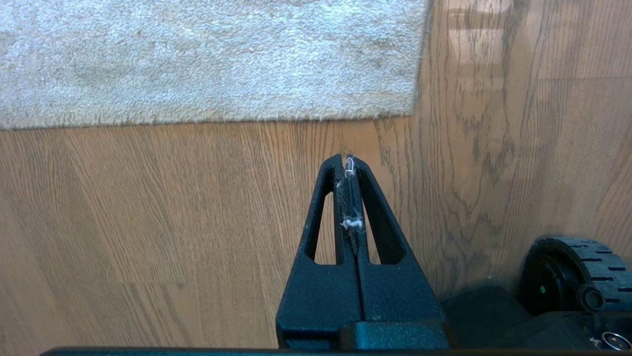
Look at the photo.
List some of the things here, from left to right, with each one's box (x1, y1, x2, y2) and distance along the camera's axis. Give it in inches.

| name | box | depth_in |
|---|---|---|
| light gray rug | [0, 0, 429, 129] | 15.9 |
| black rubber wheel | [518, 236, 632, 315] | 16.4 |

